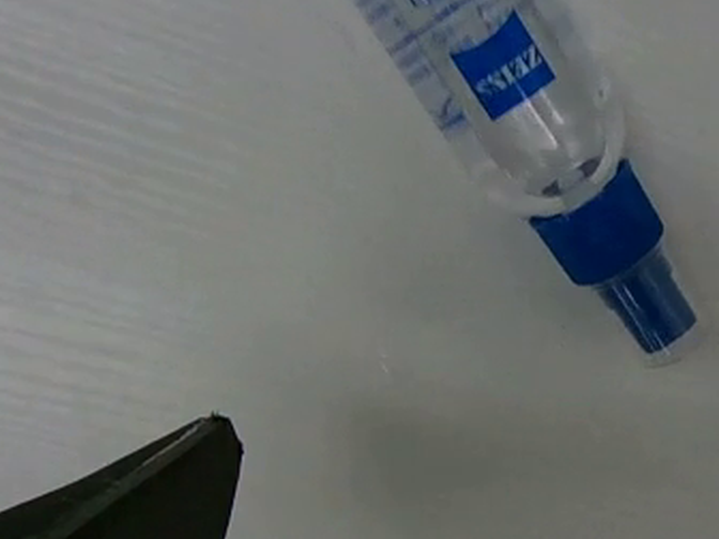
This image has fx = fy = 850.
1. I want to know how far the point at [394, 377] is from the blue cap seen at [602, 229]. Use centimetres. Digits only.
6.2
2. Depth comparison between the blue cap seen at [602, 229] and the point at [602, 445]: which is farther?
point at [602, 445]
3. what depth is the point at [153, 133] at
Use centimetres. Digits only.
18.1
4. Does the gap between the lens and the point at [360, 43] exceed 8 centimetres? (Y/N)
Y
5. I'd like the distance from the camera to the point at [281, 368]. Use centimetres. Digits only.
19.5
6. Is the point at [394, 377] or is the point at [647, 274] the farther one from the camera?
point at [394, 377]
